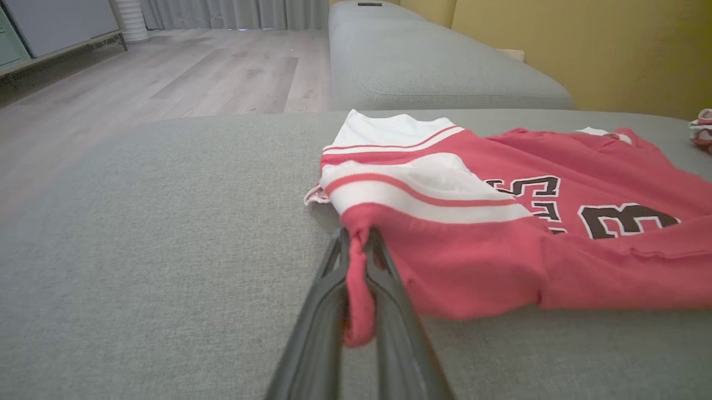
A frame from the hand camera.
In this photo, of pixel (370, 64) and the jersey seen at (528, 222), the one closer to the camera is the jersey seen at (528, 222).
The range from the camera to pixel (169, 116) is 1223 mm.
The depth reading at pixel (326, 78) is 1728 mm.
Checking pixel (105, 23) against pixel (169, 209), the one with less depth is pixel (169, 209).
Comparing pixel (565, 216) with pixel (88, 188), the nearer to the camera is pixel (565, 216).
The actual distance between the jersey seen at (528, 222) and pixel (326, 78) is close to 1813 mm.
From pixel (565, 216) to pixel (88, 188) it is 427 mm.
